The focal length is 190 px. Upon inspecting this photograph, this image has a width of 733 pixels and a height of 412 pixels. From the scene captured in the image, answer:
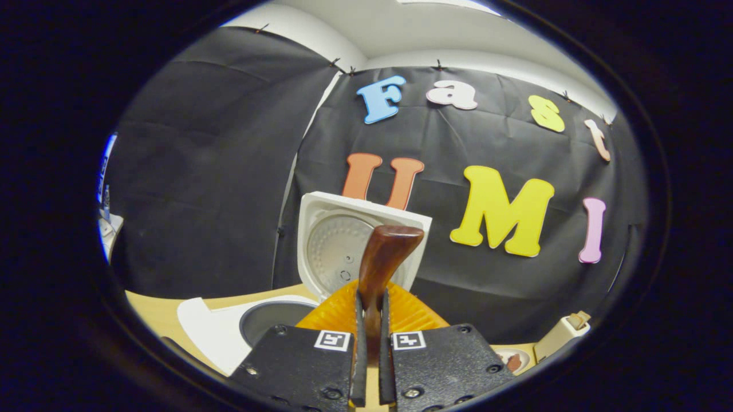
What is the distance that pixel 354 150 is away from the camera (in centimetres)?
72.3

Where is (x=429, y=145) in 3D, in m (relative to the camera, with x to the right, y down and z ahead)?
(0.228, -0.272, 0.613)

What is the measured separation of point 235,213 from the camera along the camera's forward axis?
569mm

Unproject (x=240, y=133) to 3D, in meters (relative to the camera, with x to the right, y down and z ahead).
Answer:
(-0.535, -0.363, 0.566)

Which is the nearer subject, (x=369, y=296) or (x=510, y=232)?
(x=369, y=296)

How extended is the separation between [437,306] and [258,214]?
2.424 feet

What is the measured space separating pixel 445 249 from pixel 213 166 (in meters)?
0.977

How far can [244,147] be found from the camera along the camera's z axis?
567 mm

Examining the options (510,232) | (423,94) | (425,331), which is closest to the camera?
(425,331)

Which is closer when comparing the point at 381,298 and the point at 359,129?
the point at 381,298

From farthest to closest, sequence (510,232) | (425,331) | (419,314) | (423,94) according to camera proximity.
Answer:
1. (423,94)
2. (510,232)
3. (419,314)
4. (425,331)

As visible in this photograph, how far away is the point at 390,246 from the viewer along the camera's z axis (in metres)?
0.091

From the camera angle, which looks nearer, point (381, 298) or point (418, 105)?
point (381, 298)

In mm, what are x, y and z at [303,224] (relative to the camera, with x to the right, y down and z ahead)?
(-112, 28, 302)

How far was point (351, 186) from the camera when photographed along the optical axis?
695 mm

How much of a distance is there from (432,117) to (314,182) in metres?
0.581

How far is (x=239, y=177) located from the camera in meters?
0.569

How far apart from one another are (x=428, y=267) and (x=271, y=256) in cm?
57.0

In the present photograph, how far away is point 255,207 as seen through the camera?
593 mm

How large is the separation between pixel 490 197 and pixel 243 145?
935 millimetres

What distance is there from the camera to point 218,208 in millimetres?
557

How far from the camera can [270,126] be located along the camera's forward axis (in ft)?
1.954

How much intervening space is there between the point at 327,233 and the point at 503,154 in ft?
2.147
